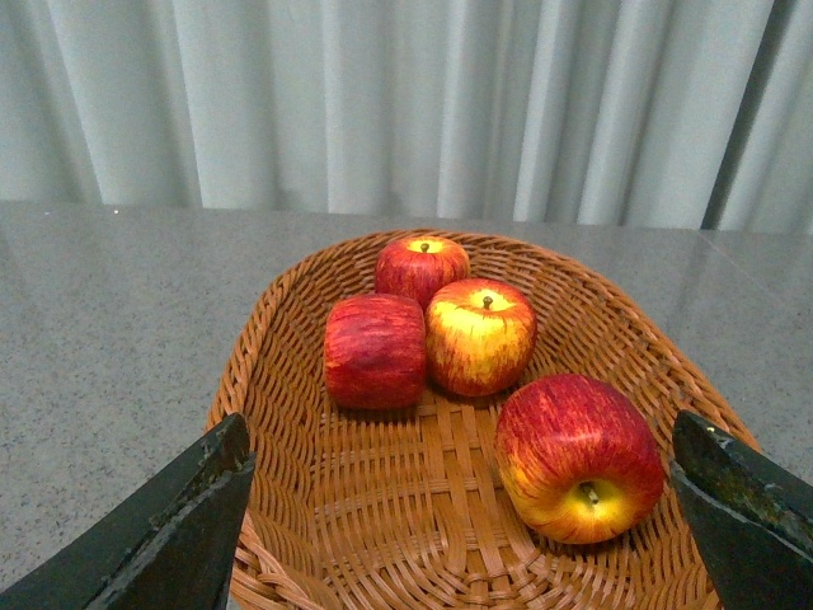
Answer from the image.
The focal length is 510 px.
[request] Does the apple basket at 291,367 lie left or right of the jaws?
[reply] left
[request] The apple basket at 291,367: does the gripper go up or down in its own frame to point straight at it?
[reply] down
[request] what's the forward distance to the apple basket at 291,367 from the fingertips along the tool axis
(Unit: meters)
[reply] 0.172 m
